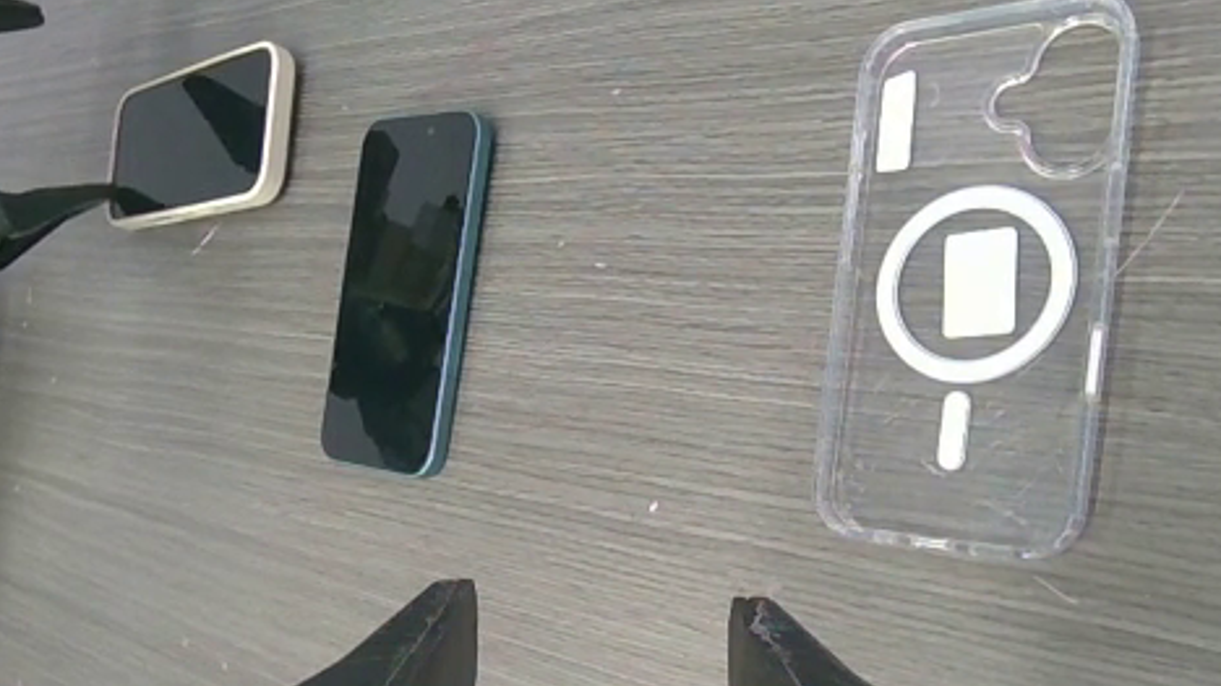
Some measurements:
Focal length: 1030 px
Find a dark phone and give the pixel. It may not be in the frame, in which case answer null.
(405, 293)
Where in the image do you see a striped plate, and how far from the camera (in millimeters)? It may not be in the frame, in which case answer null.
null
